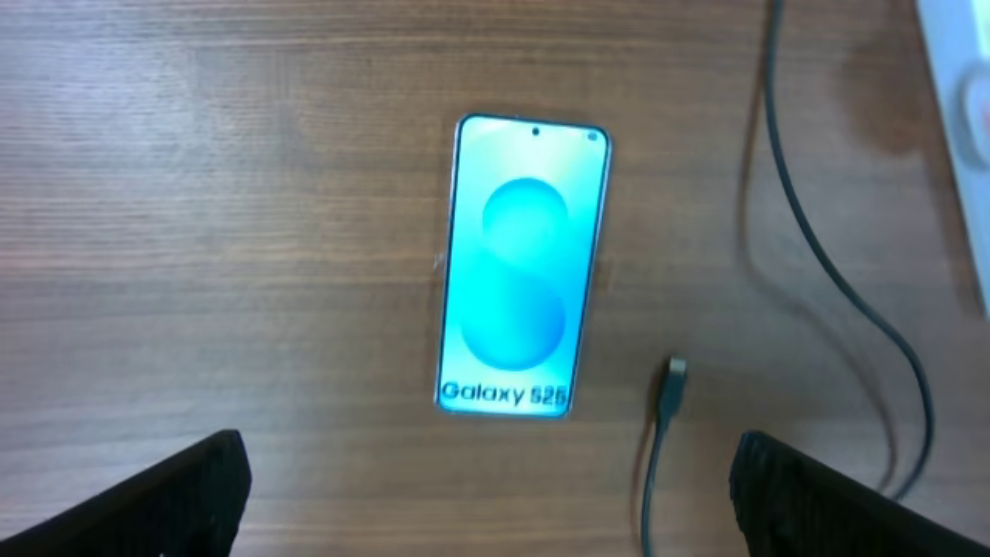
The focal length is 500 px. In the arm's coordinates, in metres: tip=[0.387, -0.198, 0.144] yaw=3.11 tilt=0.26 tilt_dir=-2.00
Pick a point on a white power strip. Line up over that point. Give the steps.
White power strip: pixel (964, 90)
Where the gripper would land: (462, 281)
Offset right in the image ≈ 0.228 m
Offset up in the image ≈ 0.090 m
Image right, in the arm's axes = (cos(yaw), sin(yaw)) = (cos(3.11), sin(3.11)) = (-1.000, 0.032)
Image up, in the arm's axes = (-sin(yaw), cos(yaw)) = (-0.032, -1.000)
Move = offset right * image right + offset up * image up = 0.228 * (-1.000, 0.032) + 0.090 * (-0.032, -1.000) = (-0.231, -0.083) m
Goal = tip + move = (0.387, -0.198) + (-0.231, -0.083) = (0.156, -0.281) m
Length of the move = sqrt((-0.231)^2 + (-0.083)^2) = 0.245 m
Lined up to begin with (within 0.02 m)? 0.245 >= 0.02, so no
